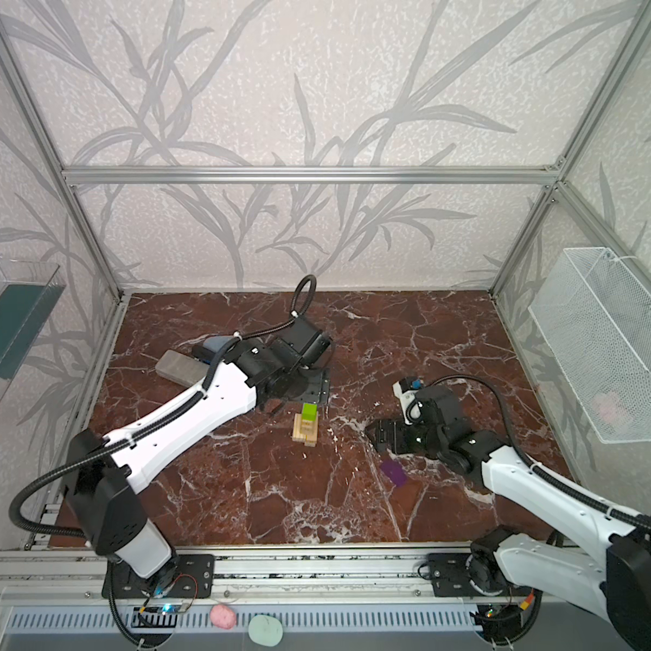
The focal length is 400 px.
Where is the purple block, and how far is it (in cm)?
(392, 468), 88.6 cm
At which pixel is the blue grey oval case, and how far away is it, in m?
(215, 343), 1.075 m
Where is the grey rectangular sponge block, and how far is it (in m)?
(181, 368), 1.023 m
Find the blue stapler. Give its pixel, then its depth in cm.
(203, 353), 104.6 cm
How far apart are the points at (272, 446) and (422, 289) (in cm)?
70.9
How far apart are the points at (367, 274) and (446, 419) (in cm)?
65.9
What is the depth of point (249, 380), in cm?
51.3
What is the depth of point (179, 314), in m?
1.19
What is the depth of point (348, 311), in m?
1.19
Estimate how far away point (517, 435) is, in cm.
94.3
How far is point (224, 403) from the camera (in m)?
0.49
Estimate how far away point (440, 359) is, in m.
1.08
